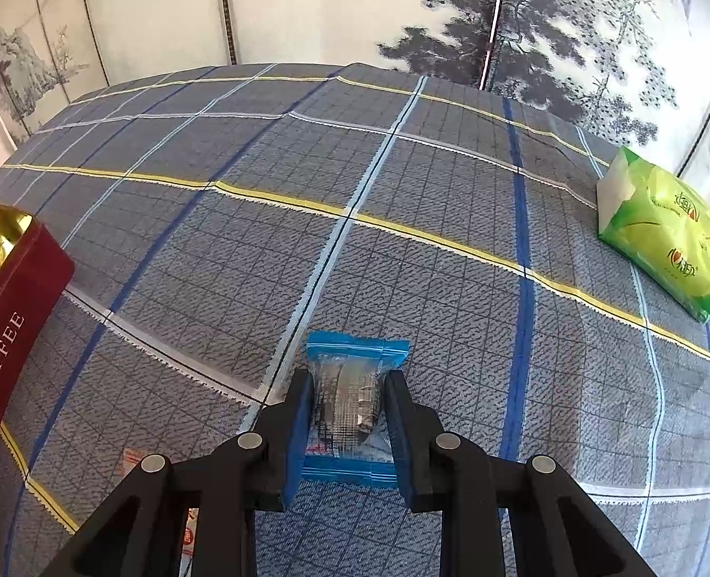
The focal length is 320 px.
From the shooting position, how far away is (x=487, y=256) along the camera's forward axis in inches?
6.60

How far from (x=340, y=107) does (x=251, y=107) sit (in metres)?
0.088

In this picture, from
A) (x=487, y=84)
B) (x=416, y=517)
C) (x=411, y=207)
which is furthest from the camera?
(x=487, y=84)

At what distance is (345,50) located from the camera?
457 mm

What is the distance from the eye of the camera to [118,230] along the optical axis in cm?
17.7

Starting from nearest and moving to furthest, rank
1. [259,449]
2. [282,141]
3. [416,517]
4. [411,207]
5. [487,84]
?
[259,449], [416,517], [411,207], [282,141], [487,84]

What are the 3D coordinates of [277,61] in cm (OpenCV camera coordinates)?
(-14.9, -45.1, 50.9)

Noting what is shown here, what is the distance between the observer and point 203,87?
0.327 metres

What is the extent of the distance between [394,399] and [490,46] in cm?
52.8

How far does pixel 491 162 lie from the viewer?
0.736 feet

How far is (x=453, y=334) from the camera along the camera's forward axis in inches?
5.62

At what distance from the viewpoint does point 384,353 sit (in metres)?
0.121

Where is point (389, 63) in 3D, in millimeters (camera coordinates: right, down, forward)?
(61, -386, 453)

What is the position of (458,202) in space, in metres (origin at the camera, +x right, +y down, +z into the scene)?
(0.066, -0.055, 0.193)

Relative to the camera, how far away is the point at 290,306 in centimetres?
14.8

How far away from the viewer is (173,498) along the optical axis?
0.188ft

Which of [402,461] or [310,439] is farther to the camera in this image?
[310,439]

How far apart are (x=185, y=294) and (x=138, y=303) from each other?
3.0 cm

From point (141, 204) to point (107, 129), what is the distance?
0.766 feet

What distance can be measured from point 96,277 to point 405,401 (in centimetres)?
19.2

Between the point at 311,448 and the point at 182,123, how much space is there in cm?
32.0

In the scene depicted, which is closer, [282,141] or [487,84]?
[282,141]
